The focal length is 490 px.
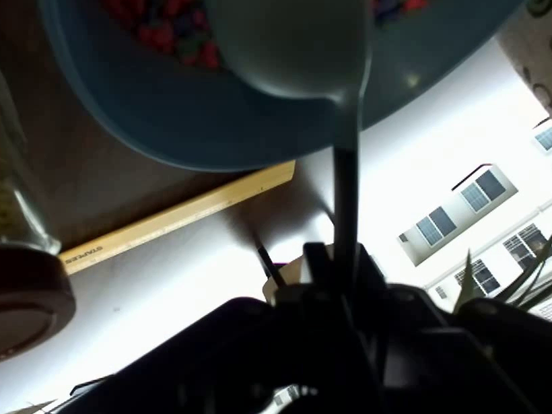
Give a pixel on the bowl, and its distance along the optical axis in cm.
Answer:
[130,120], 14.7 cm

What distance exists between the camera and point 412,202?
596 millimetres

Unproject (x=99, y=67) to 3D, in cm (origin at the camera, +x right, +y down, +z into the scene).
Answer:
(-4.9, -3.9, 13.5)

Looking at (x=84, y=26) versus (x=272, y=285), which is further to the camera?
(x=272, y=285)

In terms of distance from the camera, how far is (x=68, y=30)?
112 mm

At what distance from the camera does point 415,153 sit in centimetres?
46.4

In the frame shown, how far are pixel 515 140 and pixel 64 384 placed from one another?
1.902 feet

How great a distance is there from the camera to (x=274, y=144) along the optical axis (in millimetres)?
200

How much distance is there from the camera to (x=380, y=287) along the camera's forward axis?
0.136 m

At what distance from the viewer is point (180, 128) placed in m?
0.172

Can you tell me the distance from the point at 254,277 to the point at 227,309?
43.0 centimetres

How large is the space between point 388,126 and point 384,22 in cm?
18.5

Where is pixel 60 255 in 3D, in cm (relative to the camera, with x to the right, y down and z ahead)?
(-13.5, 3.1, 30.1)

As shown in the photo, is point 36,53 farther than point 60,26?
Yes

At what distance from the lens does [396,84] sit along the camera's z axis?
0.210 metres

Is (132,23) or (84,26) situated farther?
(132,23)

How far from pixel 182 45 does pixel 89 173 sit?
0.366 feet

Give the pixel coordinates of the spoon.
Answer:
(295,36)

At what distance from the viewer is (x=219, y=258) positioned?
446 millimetres
